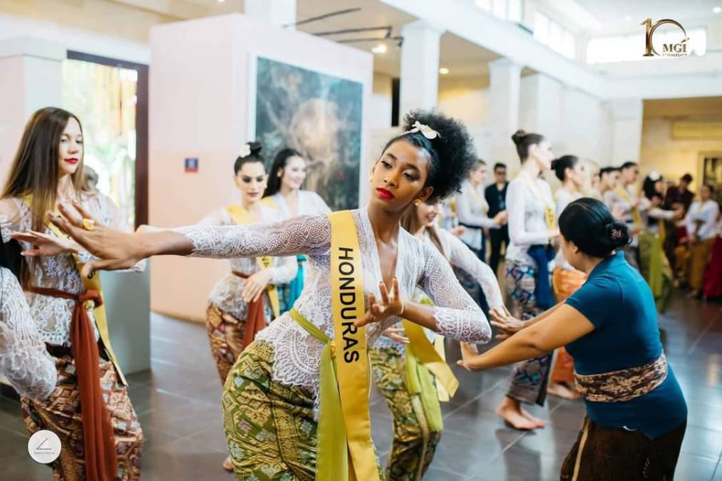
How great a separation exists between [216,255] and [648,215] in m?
8.50

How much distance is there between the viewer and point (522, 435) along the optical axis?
4.32 m

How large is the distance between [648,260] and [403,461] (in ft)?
21.5

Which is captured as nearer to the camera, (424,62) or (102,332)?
(102,332)

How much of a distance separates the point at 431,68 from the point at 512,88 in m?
2.77

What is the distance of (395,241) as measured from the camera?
2.15m

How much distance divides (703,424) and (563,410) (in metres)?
0.90

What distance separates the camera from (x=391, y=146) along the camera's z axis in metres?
2.07

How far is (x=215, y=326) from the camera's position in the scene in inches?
148

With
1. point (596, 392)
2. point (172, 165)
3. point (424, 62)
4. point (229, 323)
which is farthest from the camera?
point (424, 62)

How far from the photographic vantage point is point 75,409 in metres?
2.61

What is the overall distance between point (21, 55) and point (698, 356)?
628cm

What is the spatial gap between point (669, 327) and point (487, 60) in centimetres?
620

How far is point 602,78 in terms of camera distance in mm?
15484

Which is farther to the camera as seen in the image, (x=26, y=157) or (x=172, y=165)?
(x=172, y=165)

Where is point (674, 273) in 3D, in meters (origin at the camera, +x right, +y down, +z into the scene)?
(5.48, 0.58, 12.27)

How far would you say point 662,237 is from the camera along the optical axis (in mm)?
9781

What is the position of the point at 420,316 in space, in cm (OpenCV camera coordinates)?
(16, 21, 193)

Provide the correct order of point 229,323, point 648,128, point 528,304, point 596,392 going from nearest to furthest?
point 596,392, point 229,323, point 528,304, point 648,128

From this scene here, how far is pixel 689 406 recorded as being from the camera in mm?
5047

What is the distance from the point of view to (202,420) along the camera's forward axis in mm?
4340

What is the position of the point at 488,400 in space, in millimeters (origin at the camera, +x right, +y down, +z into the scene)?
(917, 1147, 5051)

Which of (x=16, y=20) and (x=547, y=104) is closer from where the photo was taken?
(x=16, y=20)
